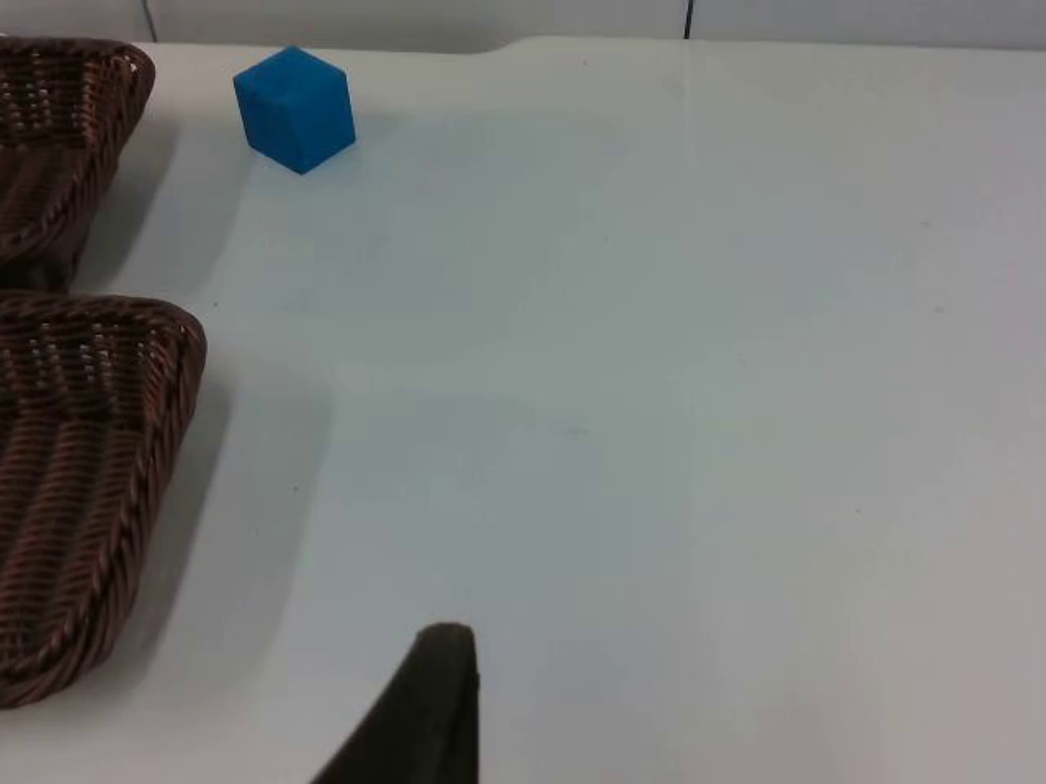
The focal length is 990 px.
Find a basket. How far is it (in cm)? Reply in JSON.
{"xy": [100, 371], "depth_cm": 47.1}
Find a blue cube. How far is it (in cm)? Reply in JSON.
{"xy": [291, 97], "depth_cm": 59.4}
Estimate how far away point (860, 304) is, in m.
0.55
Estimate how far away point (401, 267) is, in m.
0.57
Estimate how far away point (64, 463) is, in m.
0.47
